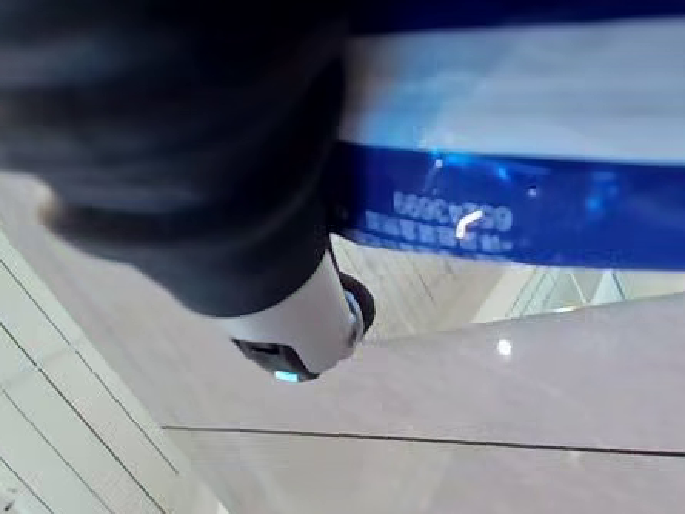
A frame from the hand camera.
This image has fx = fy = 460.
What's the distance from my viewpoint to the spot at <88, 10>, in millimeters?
121 millimeters

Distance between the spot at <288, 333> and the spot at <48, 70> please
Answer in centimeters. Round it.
15 centimeters

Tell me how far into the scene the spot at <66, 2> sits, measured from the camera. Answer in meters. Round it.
0.12 meters

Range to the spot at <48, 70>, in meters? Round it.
0.13 meters

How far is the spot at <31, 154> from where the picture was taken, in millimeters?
153 millimeters

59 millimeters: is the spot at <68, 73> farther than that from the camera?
Yes

